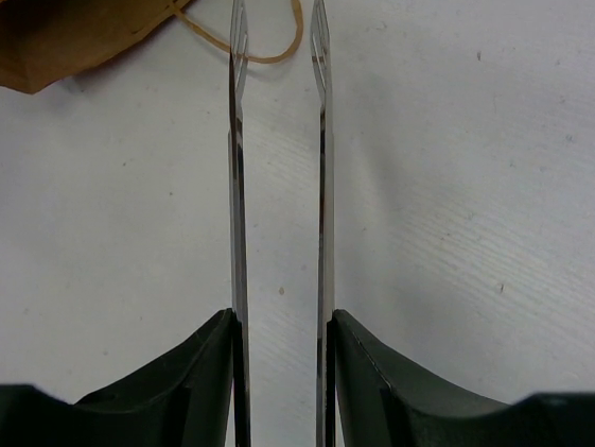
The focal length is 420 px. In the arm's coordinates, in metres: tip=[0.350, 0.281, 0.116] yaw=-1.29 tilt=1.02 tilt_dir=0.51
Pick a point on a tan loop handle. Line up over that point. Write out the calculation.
Tan loop handle: at (196, 28)
Where the gripper would land: (345, 297)
Gap right in the picture ≈ -0.104 m
Gap up in the picture ≈ 0.192 m
Picture right, in the arm's axes = (cos(yaw), sin(yaw)) = (cos(-1.29), sin(-1.29)) = (0.277, -0.961)
Picture up, in the arm's axes = (-sin(yaw), cos(yaw)) = (0.961, 0.277)
Move = gap right × picture right + gap up × picture up = -0.104 × (0.277, -0.961) + 0.192 × (0.961, 0.277) = (0.156, 0.153) m
New position = tip + move = (0.350, 0.281) + (0.156, 0.153) = (0.506, 0.434) m
Distance to move = √(0.156² + 0.153²) = 0.219 m
Lined up before moving (within 0.02 m)? 0.219 ≥ 0.02, so no
